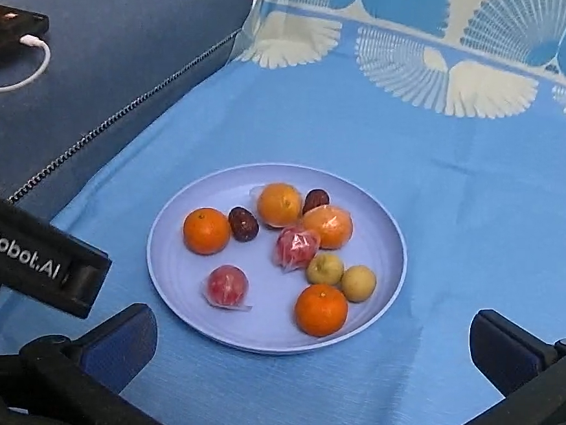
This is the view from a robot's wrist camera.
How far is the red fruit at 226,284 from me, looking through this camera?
32.9 cm.

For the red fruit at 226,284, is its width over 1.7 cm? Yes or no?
Yes.

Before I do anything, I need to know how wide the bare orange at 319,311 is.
3.6 cm.

